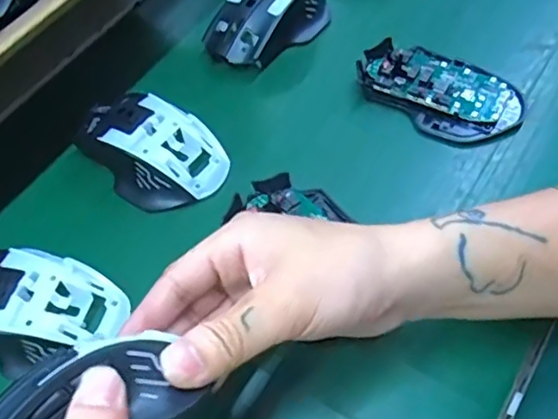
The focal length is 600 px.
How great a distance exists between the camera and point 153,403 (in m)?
0.228

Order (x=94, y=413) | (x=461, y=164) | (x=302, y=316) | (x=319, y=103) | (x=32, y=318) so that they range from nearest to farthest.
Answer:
1. (x=94, y=413)
2. (x=302, y=316)
3. (x=32, y=318)
4. (x=461, y=164)
5. (x=319, y=103)

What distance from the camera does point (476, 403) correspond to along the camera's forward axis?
318mm

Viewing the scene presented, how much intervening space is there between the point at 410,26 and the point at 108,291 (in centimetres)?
30.5

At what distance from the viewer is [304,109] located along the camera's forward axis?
455 millimetres

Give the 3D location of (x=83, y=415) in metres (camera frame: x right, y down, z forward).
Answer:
(-0.068, 0.072, 0.209)

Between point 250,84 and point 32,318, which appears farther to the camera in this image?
point 250,84

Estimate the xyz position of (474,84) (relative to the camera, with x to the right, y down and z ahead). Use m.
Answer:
(0.139, -0.089, 0.436)

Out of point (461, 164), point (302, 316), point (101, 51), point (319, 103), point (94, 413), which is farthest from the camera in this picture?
point (101, 51)

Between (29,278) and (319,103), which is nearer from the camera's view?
(29,278)

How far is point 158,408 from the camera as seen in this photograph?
0.228 meters

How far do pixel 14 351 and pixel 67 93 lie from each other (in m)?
0.323

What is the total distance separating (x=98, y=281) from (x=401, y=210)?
0.197m

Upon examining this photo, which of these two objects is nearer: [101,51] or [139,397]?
[139,397]

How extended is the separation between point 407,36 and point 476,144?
4.22 inches

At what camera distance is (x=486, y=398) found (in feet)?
1.044

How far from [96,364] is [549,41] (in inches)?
16.15

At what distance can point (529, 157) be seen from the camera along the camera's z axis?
411mm

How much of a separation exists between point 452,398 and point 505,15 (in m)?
0.315

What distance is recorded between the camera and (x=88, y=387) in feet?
0.708

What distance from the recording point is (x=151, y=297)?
0.281 m

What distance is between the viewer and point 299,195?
0.389 m

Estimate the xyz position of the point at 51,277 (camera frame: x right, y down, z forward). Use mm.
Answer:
(-130, 39, 341)
